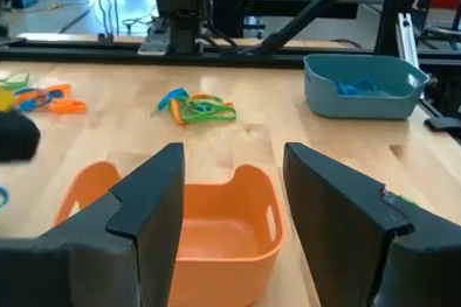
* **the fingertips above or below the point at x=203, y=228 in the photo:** Above.
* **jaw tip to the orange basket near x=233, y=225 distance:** 0.234 m.
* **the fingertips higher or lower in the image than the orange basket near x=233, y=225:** Higher.
